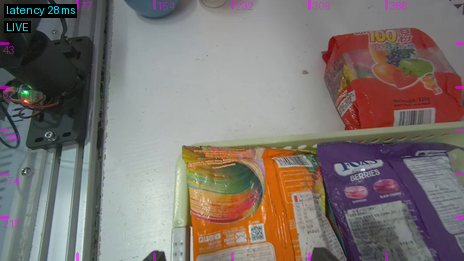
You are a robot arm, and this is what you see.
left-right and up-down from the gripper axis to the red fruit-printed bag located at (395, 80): right 21 centimeters and up 7 centimeters
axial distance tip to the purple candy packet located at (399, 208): 5 centimeters
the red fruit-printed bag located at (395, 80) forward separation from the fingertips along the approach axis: 17 centimeters
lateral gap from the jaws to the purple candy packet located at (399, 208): right 14 centimeters
